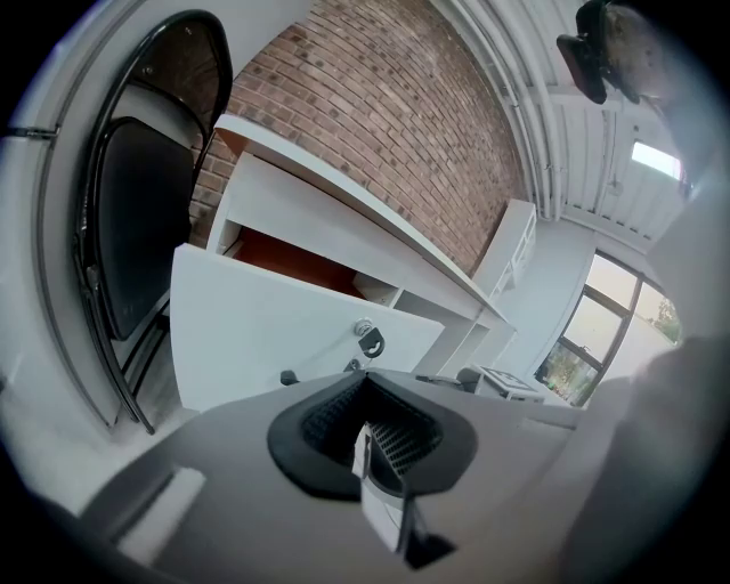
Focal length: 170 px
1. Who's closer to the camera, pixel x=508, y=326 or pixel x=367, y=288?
pixel x=367, y=288
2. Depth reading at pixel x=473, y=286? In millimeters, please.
356
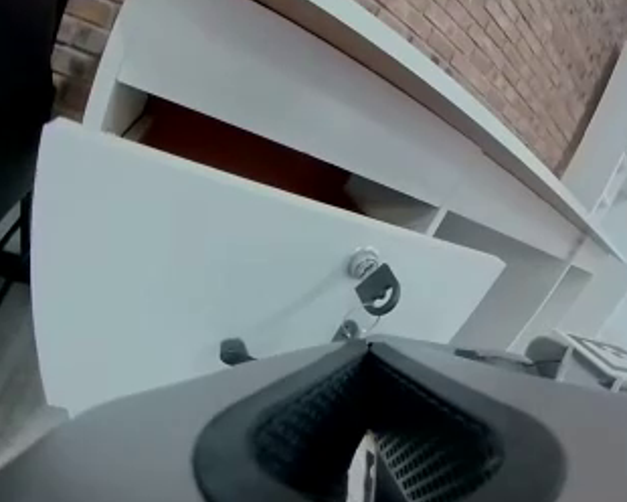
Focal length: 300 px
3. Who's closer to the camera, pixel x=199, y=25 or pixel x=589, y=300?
pixel x=199, y=25
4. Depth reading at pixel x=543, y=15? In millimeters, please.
748
